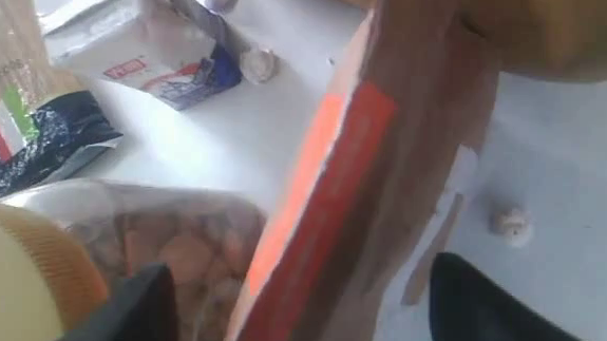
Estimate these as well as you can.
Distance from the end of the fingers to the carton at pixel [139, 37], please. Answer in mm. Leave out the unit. 121
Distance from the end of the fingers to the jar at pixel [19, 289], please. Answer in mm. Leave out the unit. 63
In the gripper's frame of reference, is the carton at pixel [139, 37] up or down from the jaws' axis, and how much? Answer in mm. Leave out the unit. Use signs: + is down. -51
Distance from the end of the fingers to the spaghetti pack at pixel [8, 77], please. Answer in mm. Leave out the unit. 252
